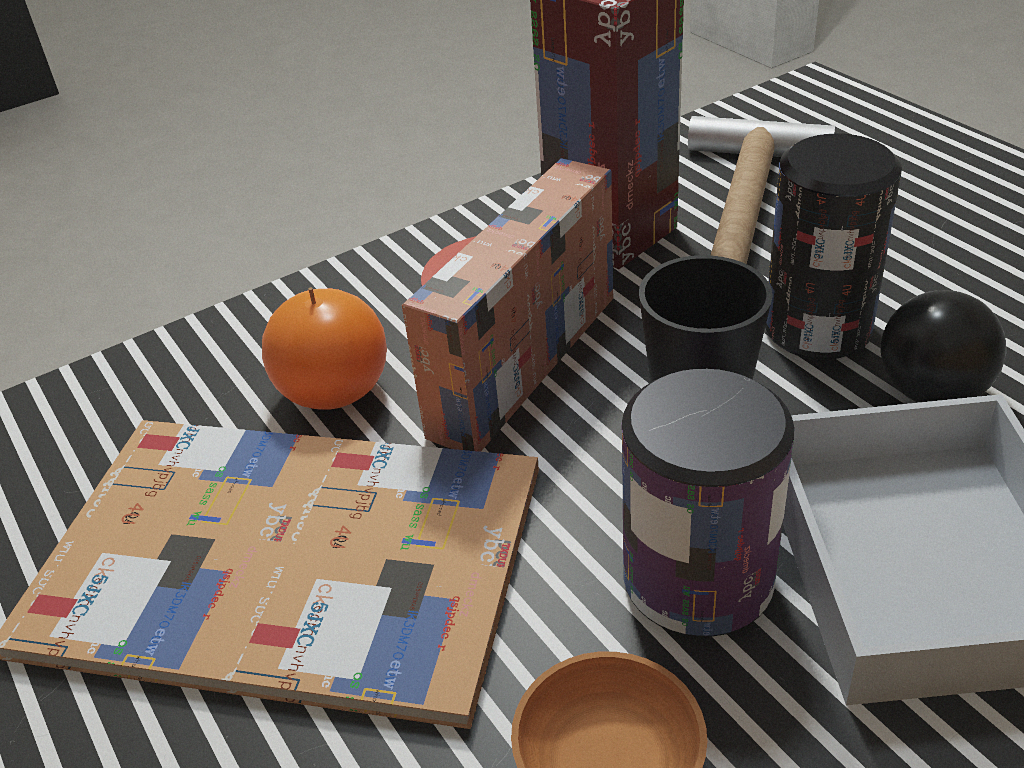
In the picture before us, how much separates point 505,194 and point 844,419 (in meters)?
0.363

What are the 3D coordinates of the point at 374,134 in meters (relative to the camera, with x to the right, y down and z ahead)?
(-0.343, -0.623, 2.702)

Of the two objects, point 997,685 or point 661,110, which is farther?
point 661,110

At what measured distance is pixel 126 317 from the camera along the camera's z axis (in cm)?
217.6

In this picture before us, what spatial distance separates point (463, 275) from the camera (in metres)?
0.586

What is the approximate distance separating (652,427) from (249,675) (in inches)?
8.65

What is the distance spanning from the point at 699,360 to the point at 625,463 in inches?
3.91

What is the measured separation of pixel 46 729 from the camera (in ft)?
1.647

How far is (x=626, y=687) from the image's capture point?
1.585 ft

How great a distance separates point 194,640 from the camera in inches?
20.50

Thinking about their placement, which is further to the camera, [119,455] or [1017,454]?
[119,455]

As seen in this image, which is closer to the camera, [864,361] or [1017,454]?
[1017,454]

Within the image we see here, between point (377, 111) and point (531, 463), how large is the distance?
2.354 metres

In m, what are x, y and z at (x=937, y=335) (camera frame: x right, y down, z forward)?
(0.229, -0.026, 0.581)

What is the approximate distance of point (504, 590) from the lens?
543 mm

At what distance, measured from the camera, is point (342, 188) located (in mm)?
2508

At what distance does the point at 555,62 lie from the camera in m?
0.688
